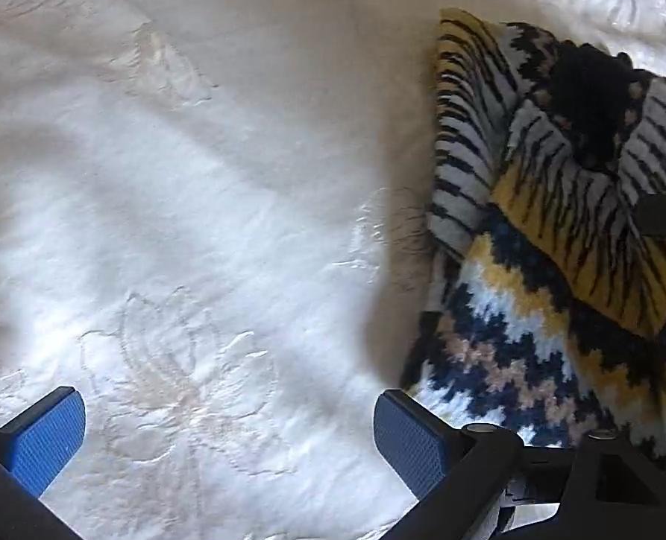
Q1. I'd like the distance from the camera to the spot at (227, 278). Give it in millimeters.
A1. 195

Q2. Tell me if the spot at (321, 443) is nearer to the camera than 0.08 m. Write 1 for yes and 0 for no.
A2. 0

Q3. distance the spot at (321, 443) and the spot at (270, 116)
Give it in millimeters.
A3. 130

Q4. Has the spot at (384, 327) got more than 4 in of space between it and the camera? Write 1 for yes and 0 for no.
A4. 1

